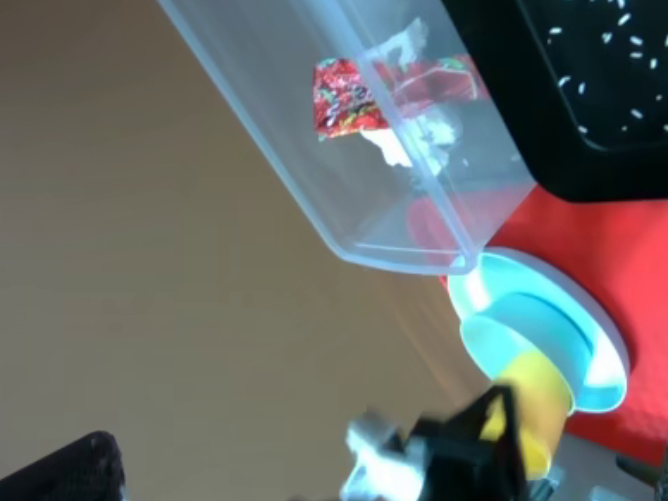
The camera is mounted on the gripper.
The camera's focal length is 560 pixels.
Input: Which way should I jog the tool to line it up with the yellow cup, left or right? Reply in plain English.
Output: I'd say right.
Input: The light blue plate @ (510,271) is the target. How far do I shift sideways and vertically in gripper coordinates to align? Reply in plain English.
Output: Move 0.096 m to the right and 0.131 m down.
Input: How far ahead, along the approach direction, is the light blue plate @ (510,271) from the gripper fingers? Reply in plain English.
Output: About 0.334 m along the axis.
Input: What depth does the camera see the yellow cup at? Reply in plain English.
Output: About 0.423 m.
